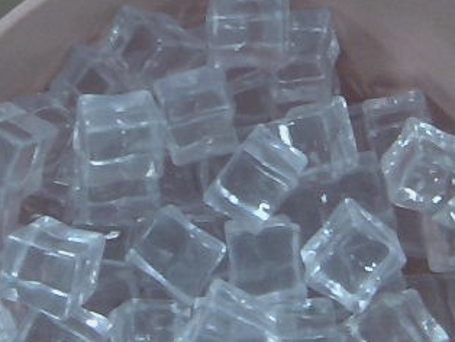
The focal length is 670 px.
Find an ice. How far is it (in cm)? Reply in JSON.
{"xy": [352, 255], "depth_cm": 20.8}
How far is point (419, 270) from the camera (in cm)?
21.5
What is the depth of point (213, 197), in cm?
20.3
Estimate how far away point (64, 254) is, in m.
0.20
